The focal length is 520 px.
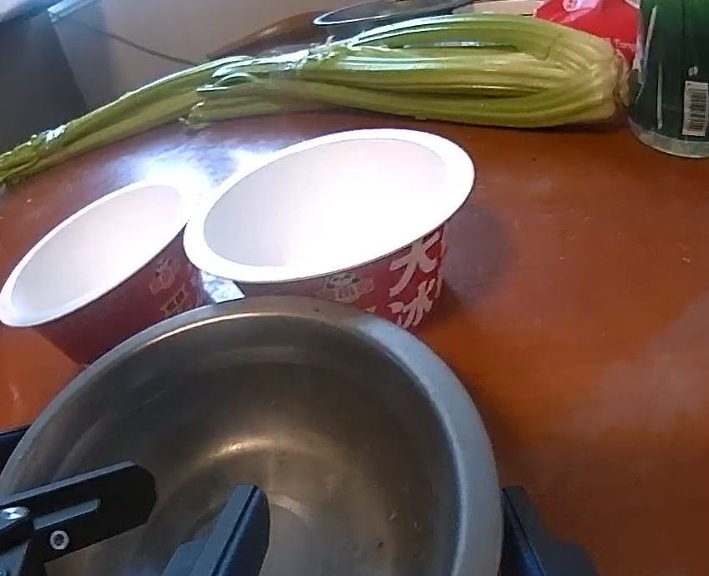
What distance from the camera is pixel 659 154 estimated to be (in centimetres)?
26.9

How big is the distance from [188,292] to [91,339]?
1.78 inches

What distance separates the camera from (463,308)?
200mm

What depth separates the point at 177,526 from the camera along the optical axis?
14.8 cm

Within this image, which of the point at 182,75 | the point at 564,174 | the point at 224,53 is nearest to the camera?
the point at 564,174

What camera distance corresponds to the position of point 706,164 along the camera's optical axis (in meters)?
0.252

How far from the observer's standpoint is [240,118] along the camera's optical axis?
480 millimetres

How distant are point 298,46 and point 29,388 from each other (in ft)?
4.131

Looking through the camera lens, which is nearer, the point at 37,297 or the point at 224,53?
the point at 37,297

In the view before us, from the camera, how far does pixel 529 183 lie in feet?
0.872

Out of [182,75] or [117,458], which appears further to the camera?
[182,75]

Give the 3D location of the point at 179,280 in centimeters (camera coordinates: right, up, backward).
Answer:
(-7.1, 0.4, -20.1)

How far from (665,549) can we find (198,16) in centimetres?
148.8

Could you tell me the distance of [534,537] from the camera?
0.282 feet

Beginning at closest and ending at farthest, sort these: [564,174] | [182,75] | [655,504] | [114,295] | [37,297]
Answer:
[655,504] < [114,295] < [37,297] < [564,174] < [182,75]

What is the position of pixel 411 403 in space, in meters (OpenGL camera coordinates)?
(0.014, -0.029, -0.125)

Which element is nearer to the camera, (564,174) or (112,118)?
(564,174)

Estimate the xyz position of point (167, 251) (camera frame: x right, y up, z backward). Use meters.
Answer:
(-0.072, 0.015, -0.190)

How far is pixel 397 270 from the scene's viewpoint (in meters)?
0.164

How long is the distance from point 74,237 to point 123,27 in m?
1.324

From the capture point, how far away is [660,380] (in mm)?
151

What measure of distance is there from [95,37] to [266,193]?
1.422m

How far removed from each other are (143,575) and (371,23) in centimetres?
47.0
